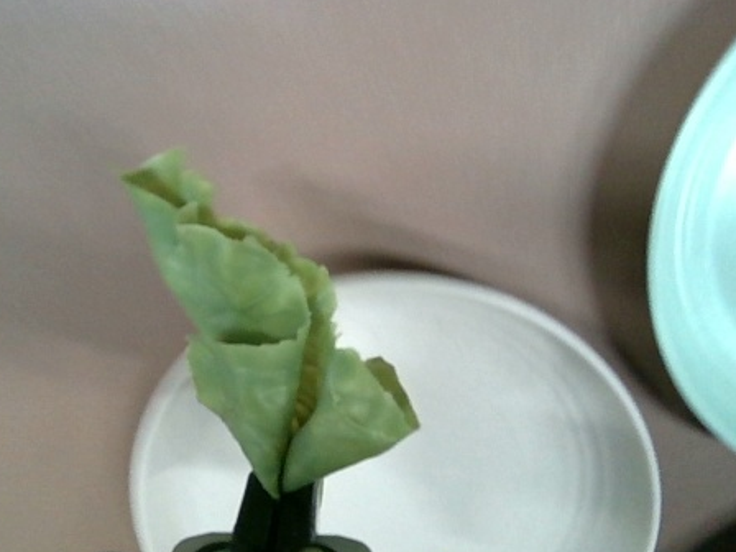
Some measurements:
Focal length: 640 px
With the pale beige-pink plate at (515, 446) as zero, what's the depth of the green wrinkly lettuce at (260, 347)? -119 mm
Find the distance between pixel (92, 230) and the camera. 235 mm
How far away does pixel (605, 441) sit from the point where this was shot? 236 mm
